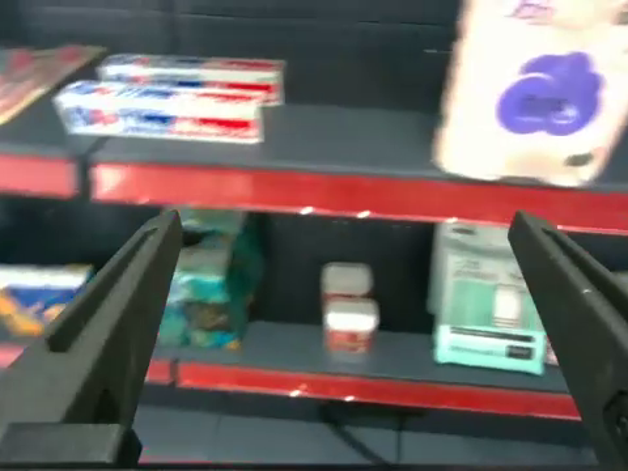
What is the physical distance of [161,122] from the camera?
0.448 m

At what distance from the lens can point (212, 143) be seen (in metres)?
0.453

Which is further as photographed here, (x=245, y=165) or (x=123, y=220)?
(x=123, y=220)

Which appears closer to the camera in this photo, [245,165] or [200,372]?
[245,165]

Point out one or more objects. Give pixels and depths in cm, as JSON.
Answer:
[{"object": "shelf pack", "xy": [544, 98], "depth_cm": 36.3}]

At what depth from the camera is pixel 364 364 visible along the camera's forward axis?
2.286 feet

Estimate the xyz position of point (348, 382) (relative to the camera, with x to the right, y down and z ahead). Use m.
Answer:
(0.054, 0.233, 0.677)

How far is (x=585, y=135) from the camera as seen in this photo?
37.9cm

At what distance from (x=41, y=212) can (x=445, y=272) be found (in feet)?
2.416

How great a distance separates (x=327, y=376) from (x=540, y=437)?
60.9 centimetres

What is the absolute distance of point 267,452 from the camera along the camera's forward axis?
2.961 ft

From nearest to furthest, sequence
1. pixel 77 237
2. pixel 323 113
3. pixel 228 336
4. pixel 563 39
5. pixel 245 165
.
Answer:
pixel 563 39 → pixel 245 165 → pixel 323 113 → pixel 228 336 → pixel 77 237

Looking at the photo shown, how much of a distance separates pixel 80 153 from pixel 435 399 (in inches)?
23.90

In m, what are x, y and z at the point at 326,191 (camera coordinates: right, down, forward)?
(0.012, -0.043, 0.426)

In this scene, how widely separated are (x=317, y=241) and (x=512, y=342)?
1.201 ft

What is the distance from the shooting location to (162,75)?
49.3 cm

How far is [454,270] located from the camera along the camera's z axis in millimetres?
702

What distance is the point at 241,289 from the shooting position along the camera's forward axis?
68.7 cm
